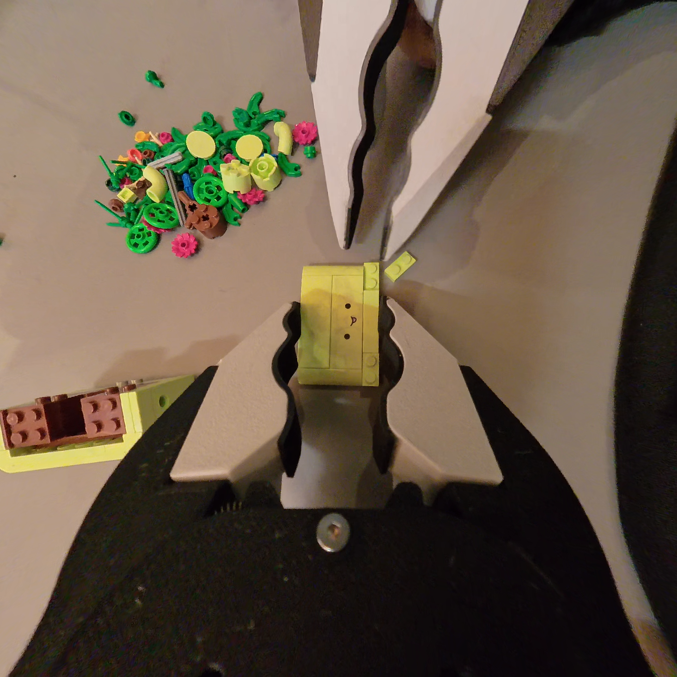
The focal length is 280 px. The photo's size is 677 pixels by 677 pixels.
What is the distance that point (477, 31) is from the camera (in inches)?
3.51

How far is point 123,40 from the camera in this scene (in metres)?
0.199

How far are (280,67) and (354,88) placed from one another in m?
0.121

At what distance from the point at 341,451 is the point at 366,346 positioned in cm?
5.4

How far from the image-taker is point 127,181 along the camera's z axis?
0.176 m

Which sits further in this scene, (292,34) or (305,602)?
(292,34)

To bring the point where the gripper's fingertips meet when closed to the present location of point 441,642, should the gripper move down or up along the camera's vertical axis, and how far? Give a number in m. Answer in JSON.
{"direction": "down", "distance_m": 0.056}

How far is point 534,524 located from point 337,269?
124 millimetres

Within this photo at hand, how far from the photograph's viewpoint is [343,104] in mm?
109

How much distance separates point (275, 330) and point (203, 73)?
20.0 centimetres

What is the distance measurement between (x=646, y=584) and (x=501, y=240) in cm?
15.9

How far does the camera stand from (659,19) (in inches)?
6.43

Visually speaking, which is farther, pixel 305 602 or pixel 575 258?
pixel 575 258

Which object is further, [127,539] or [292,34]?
[292,34]

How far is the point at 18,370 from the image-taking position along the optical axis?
0.165 m

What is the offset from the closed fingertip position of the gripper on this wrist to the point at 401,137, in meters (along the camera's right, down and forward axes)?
(0.037, -0.104, 0.015)

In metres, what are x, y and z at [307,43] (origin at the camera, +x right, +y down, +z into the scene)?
(-0.011, -0.108, 0.104)

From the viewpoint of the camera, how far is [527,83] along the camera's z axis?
6.51 inches

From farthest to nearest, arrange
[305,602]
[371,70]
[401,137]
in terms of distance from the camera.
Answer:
[401,137] > [371,70] > [305,602]

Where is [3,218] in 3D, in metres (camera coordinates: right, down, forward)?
(-0.217, -0.077, 0.184)

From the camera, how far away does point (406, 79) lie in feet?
0.569

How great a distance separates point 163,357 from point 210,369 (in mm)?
86

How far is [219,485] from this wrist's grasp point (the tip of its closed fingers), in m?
0.105

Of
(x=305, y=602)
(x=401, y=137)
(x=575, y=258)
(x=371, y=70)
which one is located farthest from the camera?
(x=401, y=137)

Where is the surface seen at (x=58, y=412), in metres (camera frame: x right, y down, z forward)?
(-0.117, 0.031, 0.119)

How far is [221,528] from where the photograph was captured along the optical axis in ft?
0.165

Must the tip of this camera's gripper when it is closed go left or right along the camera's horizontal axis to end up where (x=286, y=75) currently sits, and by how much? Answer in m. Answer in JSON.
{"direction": "left", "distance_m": 0.034}
